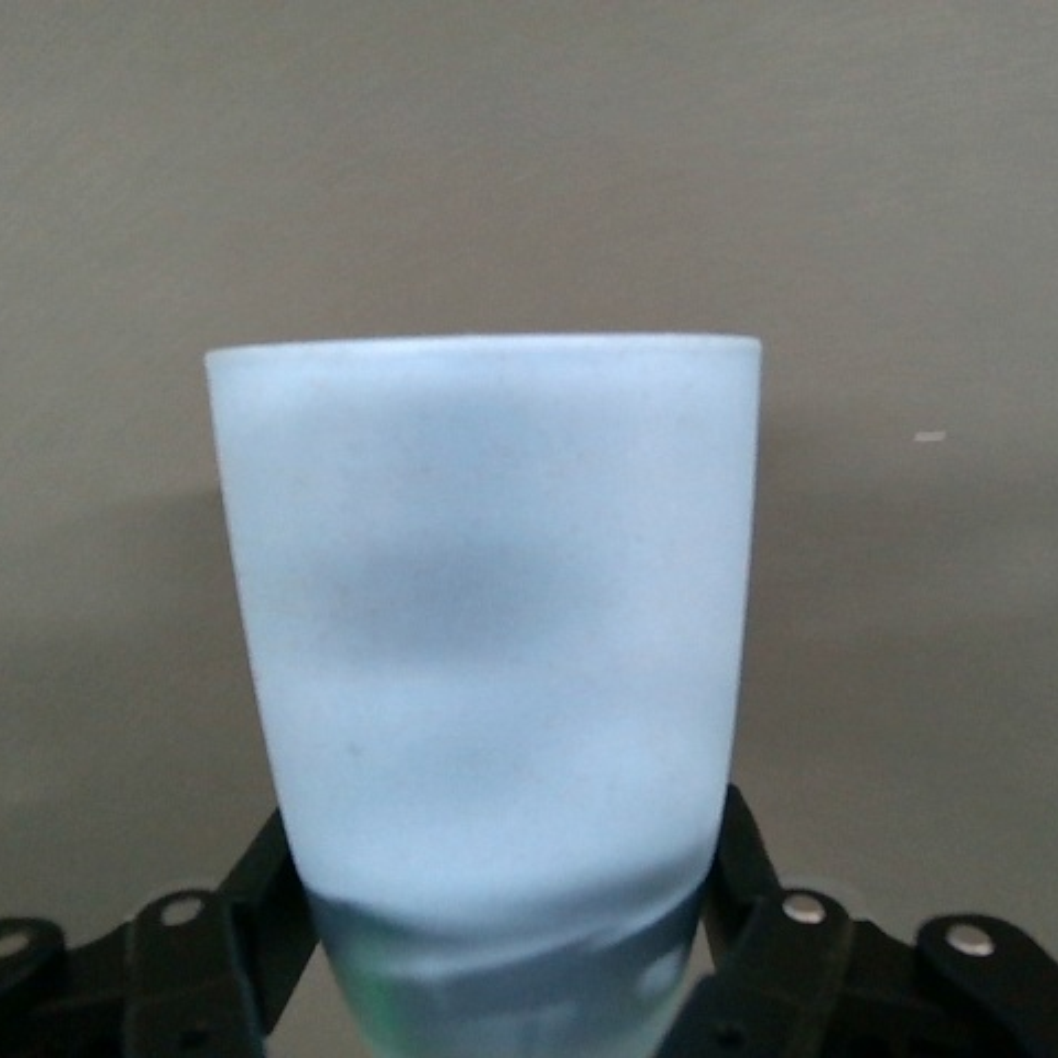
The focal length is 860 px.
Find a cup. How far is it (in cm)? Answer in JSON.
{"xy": [488, 527], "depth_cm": 10.1}
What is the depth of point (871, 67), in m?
0.248
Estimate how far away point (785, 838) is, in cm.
29.6
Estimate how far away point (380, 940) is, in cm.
12.8
